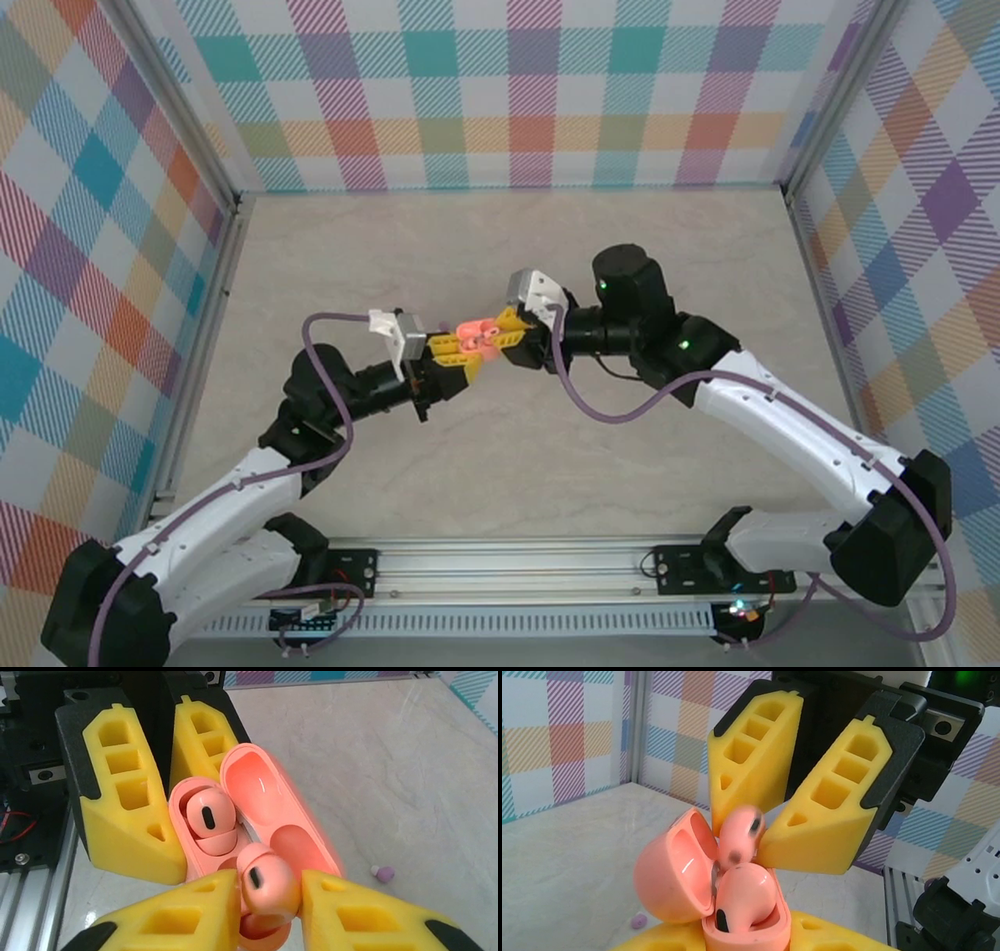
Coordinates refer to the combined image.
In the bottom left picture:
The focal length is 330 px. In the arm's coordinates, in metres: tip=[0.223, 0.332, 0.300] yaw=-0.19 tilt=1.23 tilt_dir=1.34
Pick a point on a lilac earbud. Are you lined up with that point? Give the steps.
Lilac earbud: at (384, 874)
Where the gripper would land if it went straight down: (268, 888)
Offset right in the image: about 0.169 m
Offset up in the image: about 0.138 m
Image right, in the arm's axes = (cos(yaw), sin(yaw)) = (cos(-0.19), sin(-0.19)) = (0.982, -0.189)
Image up, in the arm's axes = (-sin(yaw), cos(yaw)) = (0.189, 0.982)
Move = offset right * image right + offset up * image up = 0.169 * (0.982, -0.189) + 0.138 * (0.189, 0.982) = (0.192, 0.104) m
Goal = tip + move = (0.223, 0.332) + (0.192, 0.104) = (0.415, 0.436) m
Length of the move = sqrt(0.192^2 + 0.104^2) = 0.218 m
Lined up (within 0.02 m)? 0.218 >= 0.02, so no
